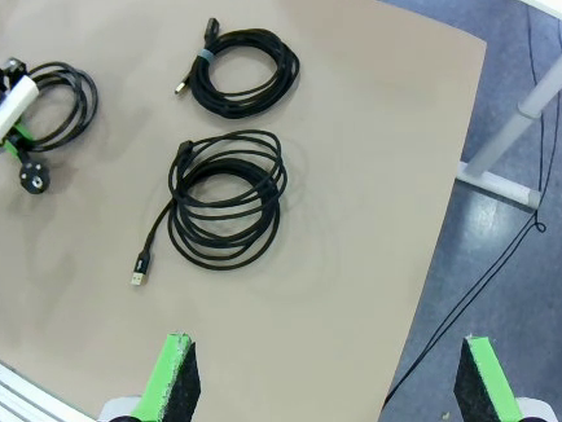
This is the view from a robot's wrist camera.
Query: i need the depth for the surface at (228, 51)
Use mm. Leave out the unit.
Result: 560
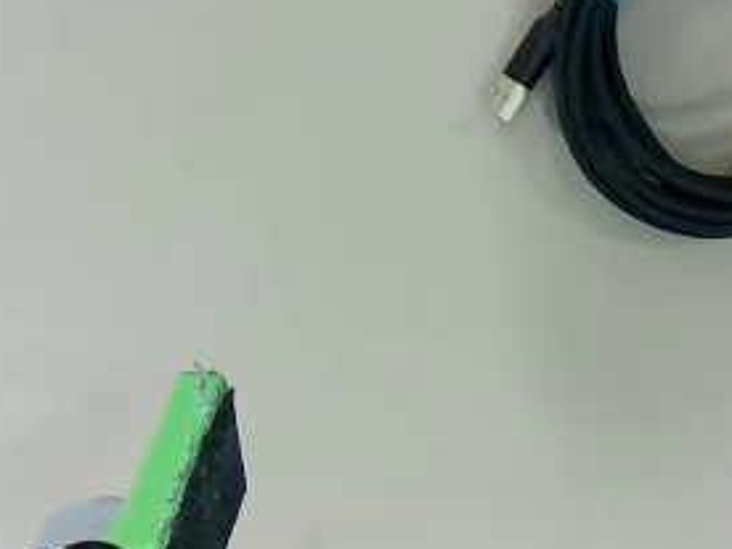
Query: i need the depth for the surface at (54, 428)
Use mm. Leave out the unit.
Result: 353
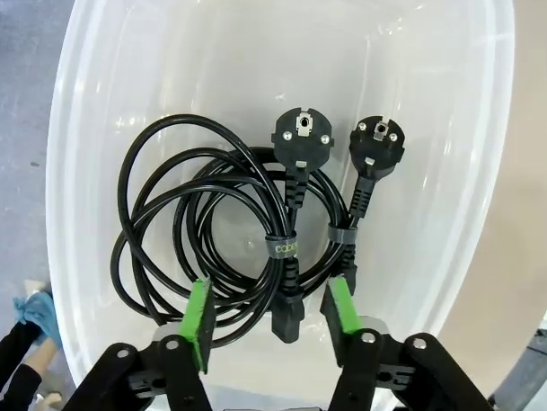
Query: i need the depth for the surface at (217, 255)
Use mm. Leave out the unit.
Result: 240
